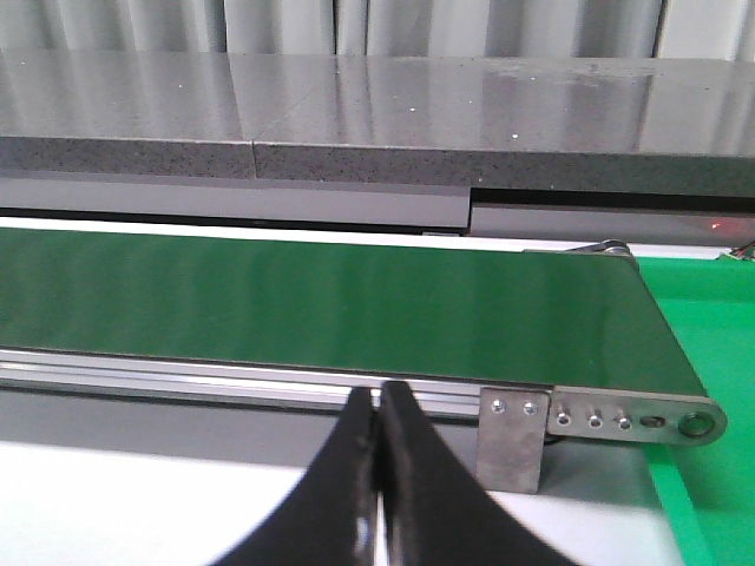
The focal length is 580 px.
Question: gripper has to go left to reach the metal bracket seen at [512, 413]?
Answer: Nope.

Question: Robot self-check: advance 200 millimetres in gripper direction; still short of the metal bracket seen at [512, 413]?
Answer: Nope.

